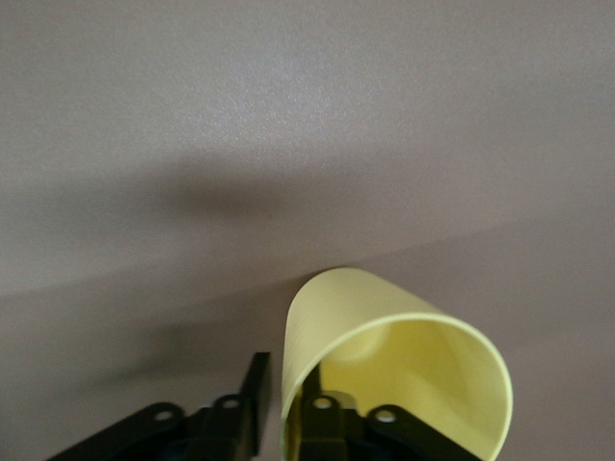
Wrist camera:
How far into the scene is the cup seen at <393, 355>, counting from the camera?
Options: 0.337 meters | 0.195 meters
0.195 meters
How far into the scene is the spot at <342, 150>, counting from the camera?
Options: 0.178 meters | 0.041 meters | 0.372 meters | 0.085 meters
0.178 meters
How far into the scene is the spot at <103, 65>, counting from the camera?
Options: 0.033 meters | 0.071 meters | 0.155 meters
0.155 meters
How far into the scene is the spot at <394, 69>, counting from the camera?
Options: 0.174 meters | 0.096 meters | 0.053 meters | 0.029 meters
0.174 meters
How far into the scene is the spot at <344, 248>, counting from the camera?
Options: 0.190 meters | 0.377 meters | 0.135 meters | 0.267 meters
0.190 meters
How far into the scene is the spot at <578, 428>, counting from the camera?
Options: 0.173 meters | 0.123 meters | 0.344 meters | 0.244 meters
0.244 meters
